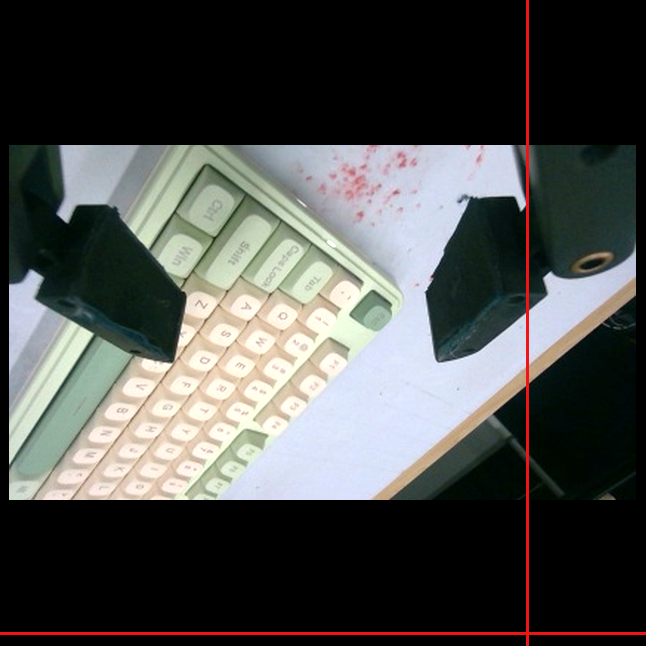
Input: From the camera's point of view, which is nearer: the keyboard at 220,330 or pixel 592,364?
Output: The keyboard at 220,330
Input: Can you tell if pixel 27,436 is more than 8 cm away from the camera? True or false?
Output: True
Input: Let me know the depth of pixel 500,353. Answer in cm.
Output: 33.5 cm
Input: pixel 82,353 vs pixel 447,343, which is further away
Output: Pixel 82,353
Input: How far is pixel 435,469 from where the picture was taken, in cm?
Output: 163.4 cm
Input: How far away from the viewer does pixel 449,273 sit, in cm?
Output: 8.8 cm
